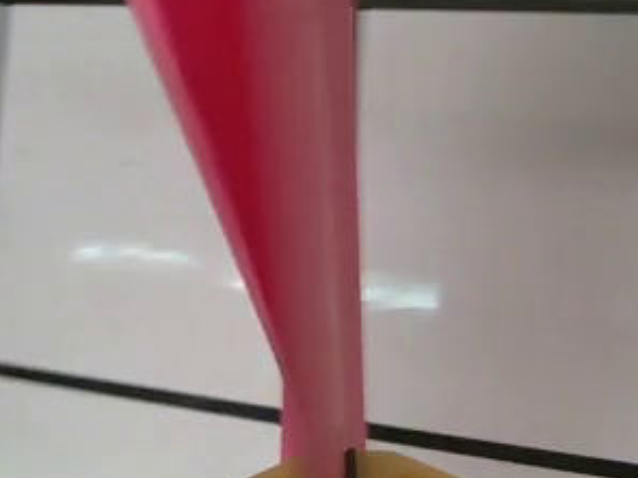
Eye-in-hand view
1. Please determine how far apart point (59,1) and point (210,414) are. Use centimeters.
Just about 11.5 cm.
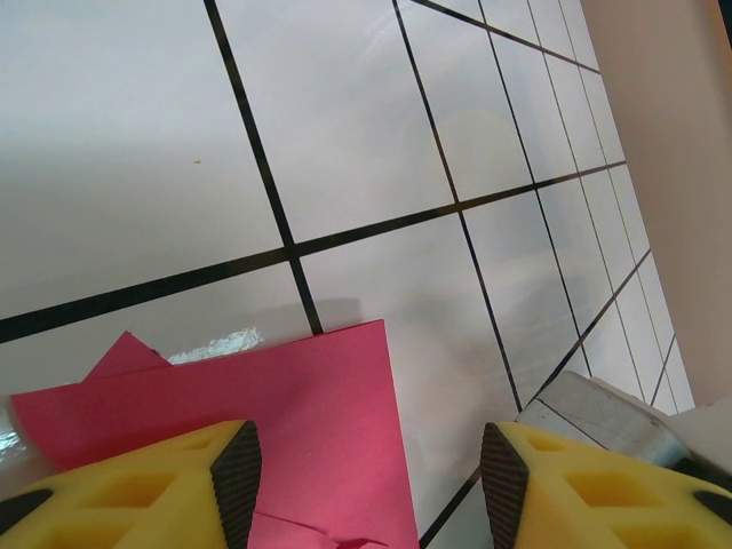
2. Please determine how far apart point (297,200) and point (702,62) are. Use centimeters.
Just about 58.0 cm.
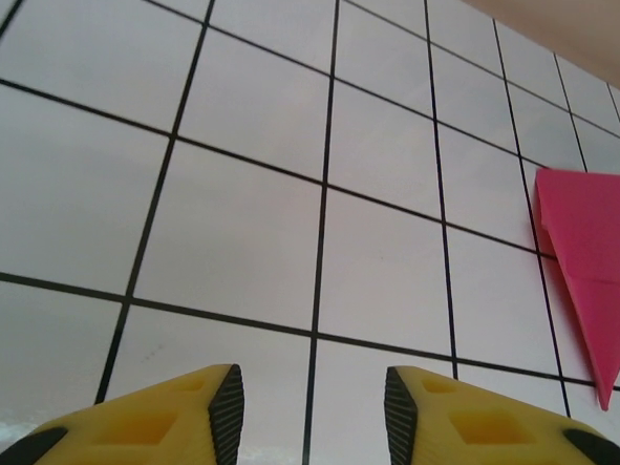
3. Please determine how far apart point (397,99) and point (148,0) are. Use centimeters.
Just about 19.8 cm.
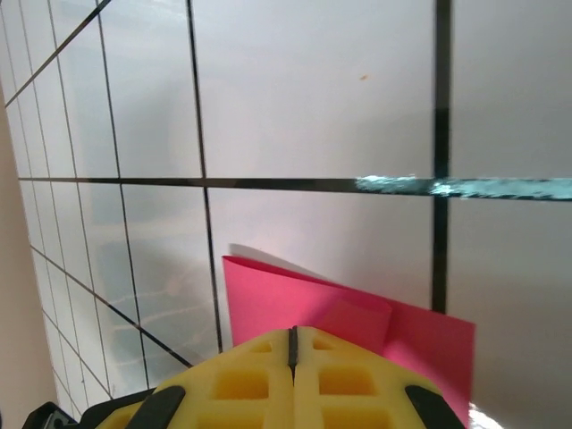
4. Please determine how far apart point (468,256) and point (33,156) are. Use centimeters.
Just about 47.8 cm.
